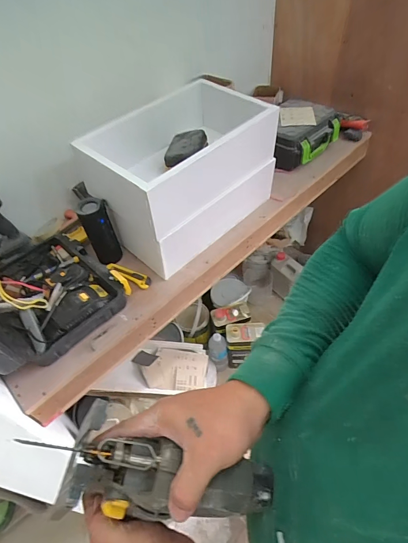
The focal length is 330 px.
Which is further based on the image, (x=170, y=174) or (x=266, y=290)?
(x=266, y=290)

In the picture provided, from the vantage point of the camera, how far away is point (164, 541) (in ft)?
1.019

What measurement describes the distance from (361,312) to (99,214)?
694 millimetres

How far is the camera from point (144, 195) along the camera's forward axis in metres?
0.685

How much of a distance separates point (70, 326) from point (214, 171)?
50.1 centimetres

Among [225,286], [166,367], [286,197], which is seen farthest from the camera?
[225,286]

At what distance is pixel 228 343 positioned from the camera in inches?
55.50

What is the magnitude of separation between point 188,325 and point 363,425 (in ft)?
4.584

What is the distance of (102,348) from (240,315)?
2.643 feet

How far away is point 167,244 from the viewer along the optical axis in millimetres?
821

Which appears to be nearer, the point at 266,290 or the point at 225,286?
the point at 225,286

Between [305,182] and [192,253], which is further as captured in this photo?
[305,182]

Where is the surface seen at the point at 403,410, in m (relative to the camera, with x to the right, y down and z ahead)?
(0.124, 0.086, 0.208)

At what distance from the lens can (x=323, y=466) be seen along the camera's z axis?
0.250 meters

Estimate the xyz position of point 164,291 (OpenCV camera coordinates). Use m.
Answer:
(-0.105, 0.053, 0.889)

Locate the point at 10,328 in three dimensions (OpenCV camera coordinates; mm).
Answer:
(-426, 125, 737)

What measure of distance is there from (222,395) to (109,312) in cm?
54.9

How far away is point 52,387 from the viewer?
0.730m

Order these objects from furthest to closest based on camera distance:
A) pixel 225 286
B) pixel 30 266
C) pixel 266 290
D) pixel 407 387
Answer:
pixel 266 290
pixel 225 286
pixel 30 266
pixel 407 387

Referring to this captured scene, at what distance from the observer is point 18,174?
1074mm

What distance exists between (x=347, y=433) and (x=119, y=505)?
0.658ft

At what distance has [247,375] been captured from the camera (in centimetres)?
30.8

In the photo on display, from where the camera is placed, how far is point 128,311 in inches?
32.93
